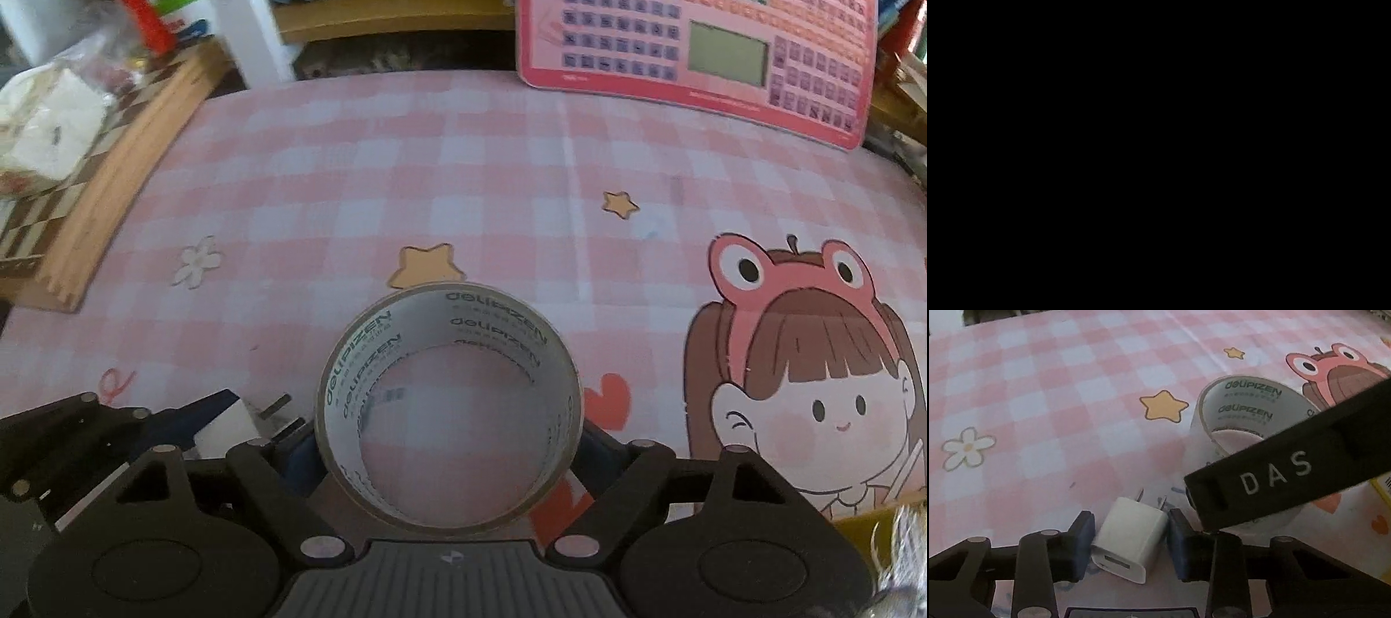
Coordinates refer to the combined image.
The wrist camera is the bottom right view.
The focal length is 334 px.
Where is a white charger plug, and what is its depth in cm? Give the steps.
Pixel: (1130, 543)
Endpoints: (1101, 527), (1158, 550)
Apparent size = sqrt((1158 - 1101)**2 + (550 - 527)**2) = 61 px
True size ~ 2.6 cm
Depth = focal length * true size / apparent size = 334 * 2.6 / 61 = 14.2 cm
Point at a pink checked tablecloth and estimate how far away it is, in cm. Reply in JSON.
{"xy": [1043, 397], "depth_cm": 24.2}
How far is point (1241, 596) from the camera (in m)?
0.07
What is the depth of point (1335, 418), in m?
0.06
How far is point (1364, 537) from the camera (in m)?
0.17
